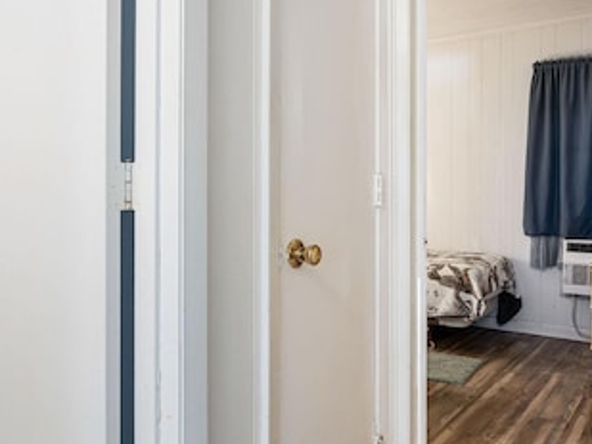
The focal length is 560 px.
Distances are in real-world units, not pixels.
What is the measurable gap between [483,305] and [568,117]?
1.73 meters

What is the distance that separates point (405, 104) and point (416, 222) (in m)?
0.36

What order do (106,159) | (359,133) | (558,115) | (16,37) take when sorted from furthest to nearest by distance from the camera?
1. (558,115)
2. (359,133)
3. (16,37)
4. (106,159)

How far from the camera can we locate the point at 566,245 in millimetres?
4714

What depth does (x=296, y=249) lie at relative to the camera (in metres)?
1.30

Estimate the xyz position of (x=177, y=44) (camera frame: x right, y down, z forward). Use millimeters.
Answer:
(-220, -325, 1027)

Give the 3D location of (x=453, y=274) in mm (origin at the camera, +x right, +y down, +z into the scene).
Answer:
(1152, 390, 4192)

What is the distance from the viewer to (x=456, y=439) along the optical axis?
270cm

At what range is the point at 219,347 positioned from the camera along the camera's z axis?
1.14 metres

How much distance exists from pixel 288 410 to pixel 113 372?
0.44 meters

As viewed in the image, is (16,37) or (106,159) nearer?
(106,159)

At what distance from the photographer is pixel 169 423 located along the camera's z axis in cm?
105

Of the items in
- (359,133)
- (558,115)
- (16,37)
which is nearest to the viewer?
(16,37)

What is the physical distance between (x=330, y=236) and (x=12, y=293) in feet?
2.51

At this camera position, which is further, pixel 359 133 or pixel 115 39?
pixel 359 133

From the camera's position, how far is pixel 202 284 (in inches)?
42.3

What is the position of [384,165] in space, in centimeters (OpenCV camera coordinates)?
(26, -17, 167)

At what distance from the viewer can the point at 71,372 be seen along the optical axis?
1.11m

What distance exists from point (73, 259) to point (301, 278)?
52 centimetres

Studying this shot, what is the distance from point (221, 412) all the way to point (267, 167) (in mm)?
520

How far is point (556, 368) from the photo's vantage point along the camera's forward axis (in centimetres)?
388

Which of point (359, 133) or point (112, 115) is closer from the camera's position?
point (112, 115)

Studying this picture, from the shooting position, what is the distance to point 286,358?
129cm
